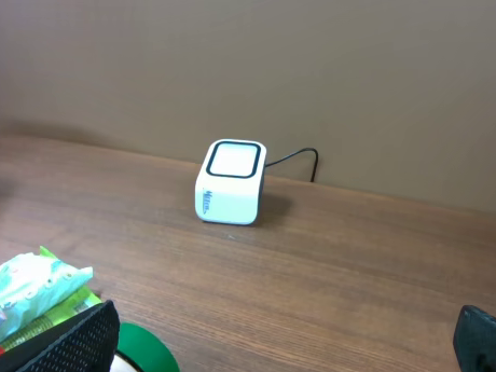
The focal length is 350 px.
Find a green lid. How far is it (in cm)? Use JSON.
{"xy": [142, 348], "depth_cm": 22.9}
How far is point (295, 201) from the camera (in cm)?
57.6
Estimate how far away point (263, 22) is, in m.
0.558
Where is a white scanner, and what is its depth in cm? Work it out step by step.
Pixel: (229, 187)
Endpoints: (197, 178), (262, 184)
Size in the image = √((262 - 197)² + (184 - 178)²) = 65 px
Real size ≈ 9.2 cm
Distance from the camera = focal length × real size / size in the image = 350 × 9.2 / 65 = 49.5 cm
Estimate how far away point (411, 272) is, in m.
0.424
